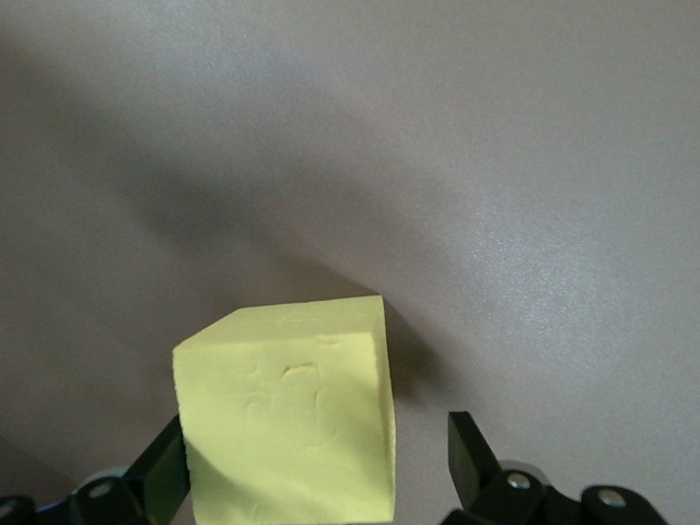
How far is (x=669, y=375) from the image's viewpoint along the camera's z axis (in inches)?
6.66

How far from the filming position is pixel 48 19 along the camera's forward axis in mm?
176

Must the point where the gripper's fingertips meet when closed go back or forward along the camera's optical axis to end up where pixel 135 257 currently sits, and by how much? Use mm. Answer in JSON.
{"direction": "forward", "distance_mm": 20}

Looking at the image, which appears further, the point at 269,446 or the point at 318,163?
the point at 318,163

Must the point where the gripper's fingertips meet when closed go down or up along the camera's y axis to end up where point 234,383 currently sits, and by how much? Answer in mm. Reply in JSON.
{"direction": "up", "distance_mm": 25}

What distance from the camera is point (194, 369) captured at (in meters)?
0.124

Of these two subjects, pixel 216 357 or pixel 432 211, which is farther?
pixel 432 211

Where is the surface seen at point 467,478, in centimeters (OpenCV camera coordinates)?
(3.4, 6.3, 12.4)

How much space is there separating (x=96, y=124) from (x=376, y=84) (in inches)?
4.71

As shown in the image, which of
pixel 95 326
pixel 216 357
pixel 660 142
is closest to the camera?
pixel 216 357

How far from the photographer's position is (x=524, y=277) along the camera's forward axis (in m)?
0.170

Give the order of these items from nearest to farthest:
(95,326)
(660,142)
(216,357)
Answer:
(216,357) → (660,142) → (95,326)

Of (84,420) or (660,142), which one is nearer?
(660,142)

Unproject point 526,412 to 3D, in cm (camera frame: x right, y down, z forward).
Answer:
(7.3, 6.2, 17.6)

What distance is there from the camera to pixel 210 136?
0.575 ft

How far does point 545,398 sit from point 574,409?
0.013 metres

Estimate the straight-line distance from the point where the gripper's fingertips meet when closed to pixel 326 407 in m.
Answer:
0.047

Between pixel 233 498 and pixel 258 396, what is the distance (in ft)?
0.109

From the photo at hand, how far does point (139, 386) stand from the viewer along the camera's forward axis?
19.0 cm

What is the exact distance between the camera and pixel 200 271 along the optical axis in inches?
7.16

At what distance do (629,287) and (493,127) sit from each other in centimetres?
8.3

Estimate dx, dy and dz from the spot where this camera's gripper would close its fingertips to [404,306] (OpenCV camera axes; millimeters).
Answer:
(32, -42, 12)

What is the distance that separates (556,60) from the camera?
160 millimetres

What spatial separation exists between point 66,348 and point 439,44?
0.208 m

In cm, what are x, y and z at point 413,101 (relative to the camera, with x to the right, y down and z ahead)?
(2.4, -6.4, 16.6)

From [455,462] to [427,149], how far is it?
115 millimetres

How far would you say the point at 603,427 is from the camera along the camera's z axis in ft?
0.570
